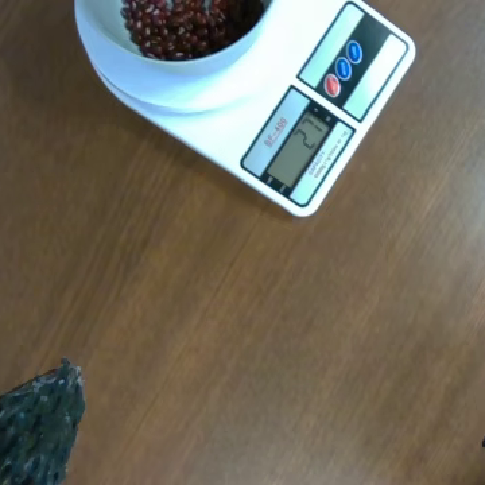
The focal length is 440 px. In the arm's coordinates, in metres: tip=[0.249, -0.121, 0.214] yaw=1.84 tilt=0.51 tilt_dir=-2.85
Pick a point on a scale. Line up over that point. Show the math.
Scale: at (275, 115)
Going straight down, the gripper lands at: (294, 306)
Offset right in the image ≈ -0.015 m
Offset up in the image ≈ 0.134 m
Image right, in the arm's axes = (cos(yaw), sin(yaw)) = (cos(1.84), sin(1.84)) = (-0.266, 0.964)
Image up, in the arm's axes = (-sin(yaw), cos(yaw)) = (-0.964, -0.266)
Move = offset right · image right + offset up · image up = -0.015 · (-0.266, 0.964) + 0.134 · (-0.964, -0.266) = (-0.125, -0.050) m
Target = tip + move = (0.249, -0.121) + (-0.125, -0.050) = (0.124, -0.171) m
Distance to move = √((-0.125)² + (-0.050)²) = 0.135 m
Lined up before moving (within 0.02 m)? 0.135 ≥ 0.02, so no
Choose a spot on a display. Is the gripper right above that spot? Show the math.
Display: at (302, 143)
Going straight down, the gripper lands at: (294, 306)
Offset right in the image ≈ 0.005 m
Offset up in the image ≈ 0.115 m
Image right, in the arm's axes = (cos(yaw), sin(yaw)) = (cos(1.84), sin(1.84)) = (-0.266, 0.964)
Image up, in the arm's axes = (-sin(yaw), cos(yaw)) = (-0.964, -0.266)
Move = offset right · image right + offset up · image up = 0.005 · (-0.266, 0.964) + 0.115 · (-0.964, -0.266) = (-0.112, -0.026) m
Target = tip + move = (0.249, -0.121) + (-0.112, -0.026) = (0.137, -0.147) m
Distance to move = √((-0.112)² + (-0.026)²) = 0.115 m
Lined up (within 0.02 m)? 0.115 ≥ 0.02, so no
